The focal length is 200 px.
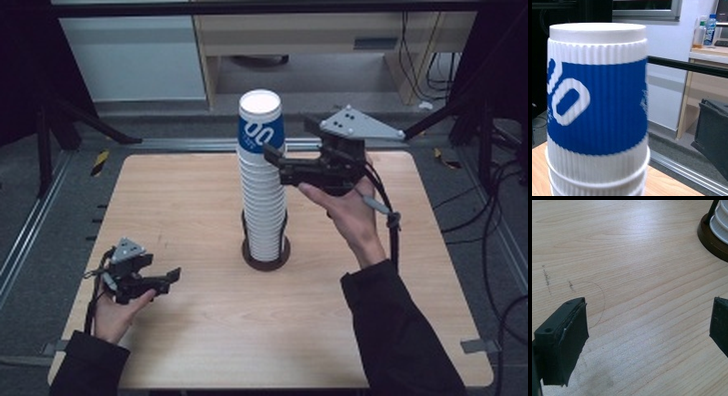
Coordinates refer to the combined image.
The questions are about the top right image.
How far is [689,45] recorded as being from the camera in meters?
1.38

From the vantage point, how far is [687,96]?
5.112 feet

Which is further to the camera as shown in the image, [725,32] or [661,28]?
[725,32]

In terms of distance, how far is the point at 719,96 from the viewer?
144.0 centimetres

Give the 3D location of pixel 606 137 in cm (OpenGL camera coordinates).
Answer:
(-1.4, -2.2, -11.1)

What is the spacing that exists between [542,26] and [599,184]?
1.35 metres

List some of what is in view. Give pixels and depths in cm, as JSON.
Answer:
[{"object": "top cup", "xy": [598, 105], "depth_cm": 10.6}]

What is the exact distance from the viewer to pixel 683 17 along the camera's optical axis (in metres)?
1.35

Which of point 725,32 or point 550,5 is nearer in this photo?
point 550,5

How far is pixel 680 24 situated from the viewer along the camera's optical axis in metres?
1.37

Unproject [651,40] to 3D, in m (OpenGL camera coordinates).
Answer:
(0.157, 0.429, -1.517)

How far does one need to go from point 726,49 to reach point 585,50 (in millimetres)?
1499

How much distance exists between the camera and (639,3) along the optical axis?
5.037 ft

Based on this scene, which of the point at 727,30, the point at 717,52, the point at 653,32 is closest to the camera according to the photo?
the point at 717,52

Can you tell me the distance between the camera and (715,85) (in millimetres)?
1430

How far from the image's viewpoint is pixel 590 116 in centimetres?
10.7

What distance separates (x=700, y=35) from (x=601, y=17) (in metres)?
0.68

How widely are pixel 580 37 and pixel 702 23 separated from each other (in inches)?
56.56
